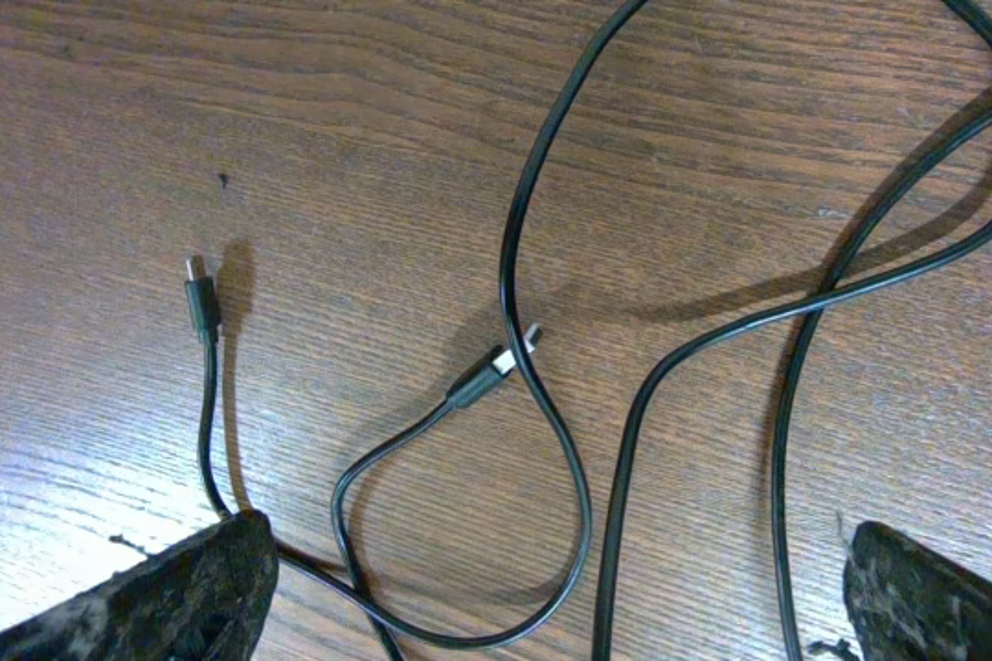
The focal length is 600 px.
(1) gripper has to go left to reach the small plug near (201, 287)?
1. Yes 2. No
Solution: 1. Yes
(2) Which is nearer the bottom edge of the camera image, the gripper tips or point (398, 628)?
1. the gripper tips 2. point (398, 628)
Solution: 2. point (398, 628)
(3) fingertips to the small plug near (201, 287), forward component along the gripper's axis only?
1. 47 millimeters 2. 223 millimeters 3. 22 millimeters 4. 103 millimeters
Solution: 4. 103 millimeters
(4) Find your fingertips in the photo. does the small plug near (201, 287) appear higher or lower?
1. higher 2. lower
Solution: 1. higher
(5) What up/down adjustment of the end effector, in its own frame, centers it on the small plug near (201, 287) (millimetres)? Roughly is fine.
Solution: 5 millimeters up
